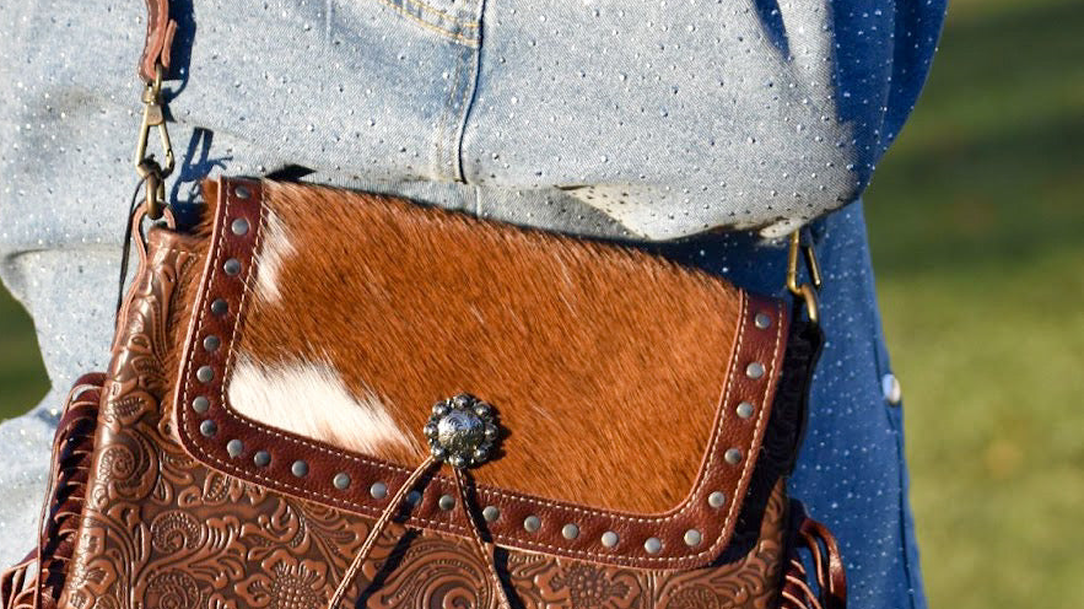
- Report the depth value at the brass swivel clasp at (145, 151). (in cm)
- 115 cm
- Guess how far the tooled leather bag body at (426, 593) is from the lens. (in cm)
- 116 cm
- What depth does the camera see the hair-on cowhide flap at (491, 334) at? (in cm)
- 115 cm
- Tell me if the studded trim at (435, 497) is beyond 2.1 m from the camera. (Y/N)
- N
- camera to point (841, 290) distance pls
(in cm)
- 130 cm
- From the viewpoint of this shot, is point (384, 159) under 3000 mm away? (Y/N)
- Y
